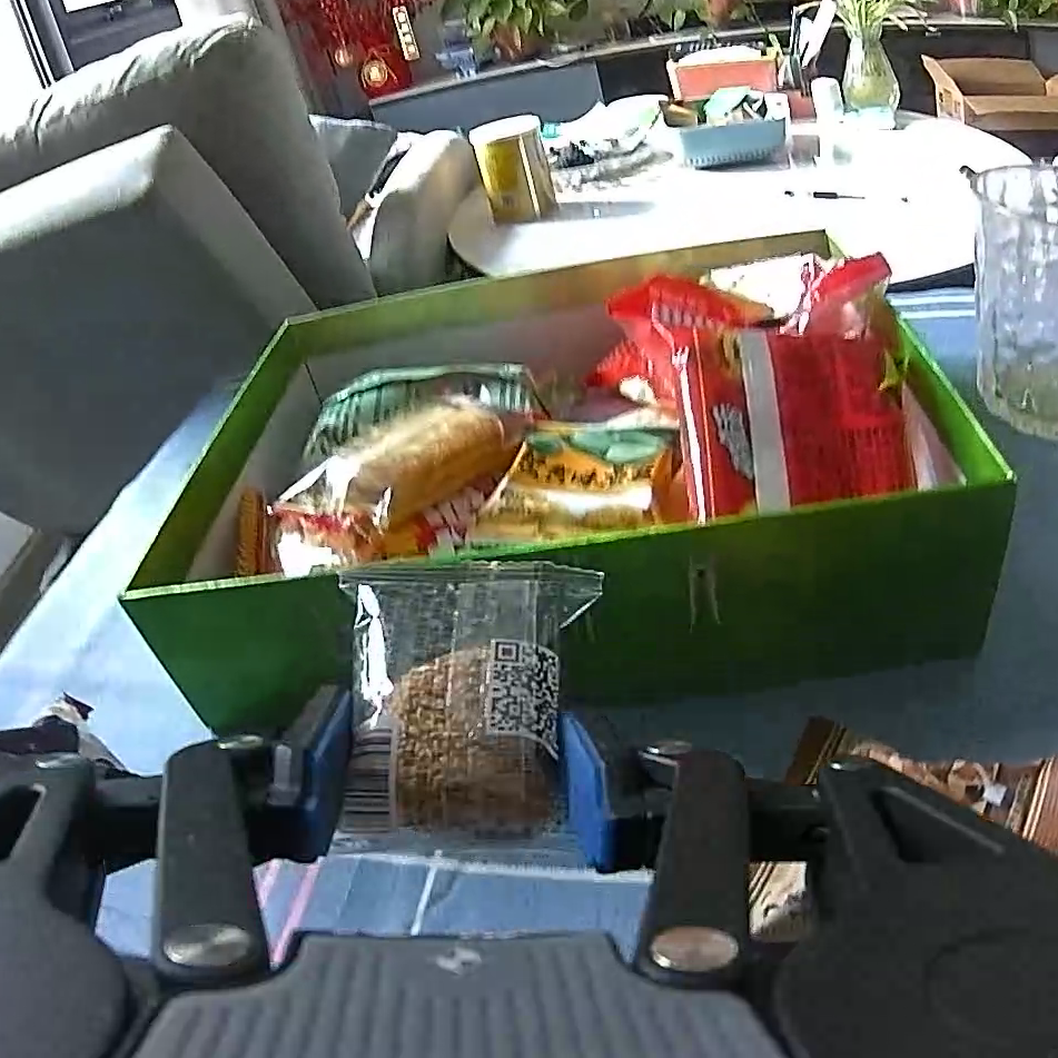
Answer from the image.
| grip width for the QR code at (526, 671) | 0.011 m |
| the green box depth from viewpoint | 0.202 m |
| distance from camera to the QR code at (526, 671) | 0.123 m |
